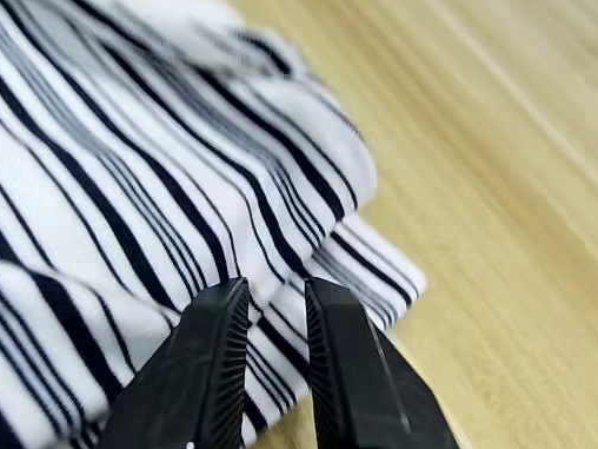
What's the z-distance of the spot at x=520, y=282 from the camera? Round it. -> Roughly 0.16 m from the viewpoint.
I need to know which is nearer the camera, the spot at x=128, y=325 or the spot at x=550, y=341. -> The closer one is the spot at x=128, y=325.
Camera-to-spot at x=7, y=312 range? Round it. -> I'd estimate 0.07 m.
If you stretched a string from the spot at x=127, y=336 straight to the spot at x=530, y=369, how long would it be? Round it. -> Straight line: 0.14 m.
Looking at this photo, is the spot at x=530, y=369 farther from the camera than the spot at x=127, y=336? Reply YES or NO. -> YES.
